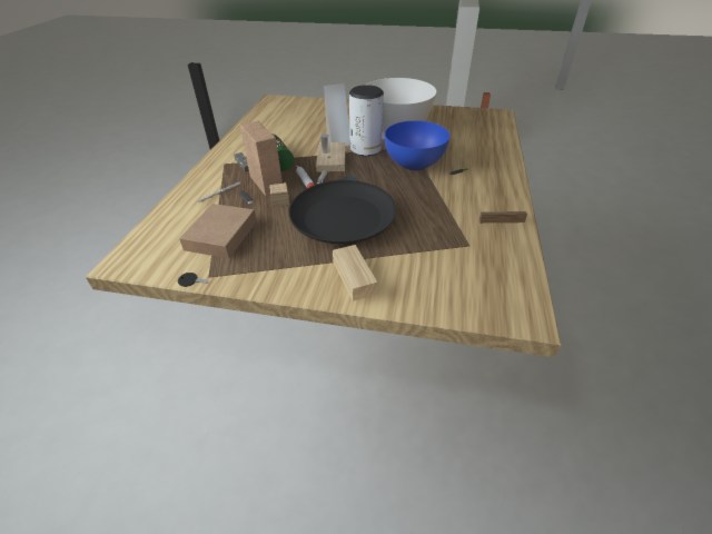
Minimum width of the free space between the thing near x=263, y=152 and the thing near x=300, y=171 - 4.0 cm
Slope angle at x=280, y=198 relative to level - 89°
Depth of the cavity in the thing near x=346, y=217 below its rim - 1.8 cm
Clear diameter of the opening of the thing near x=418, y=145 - 11.9 cm
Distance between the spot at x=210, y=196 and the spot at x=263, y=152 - 13.1 cm
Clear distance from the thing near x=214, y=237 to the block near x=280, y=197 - 4.6 cm
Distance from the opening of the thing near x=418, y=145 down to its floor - 5.5 cm
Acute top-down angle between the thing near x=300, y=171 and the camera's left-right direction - 66°
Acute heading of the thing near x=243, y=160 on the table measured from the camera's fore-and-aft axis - 30°
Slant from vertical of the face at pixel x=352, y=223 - 90°
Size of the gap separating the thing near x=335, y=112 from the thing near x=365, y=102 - 0.9 cm
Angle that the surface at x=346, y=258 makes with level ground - 0°
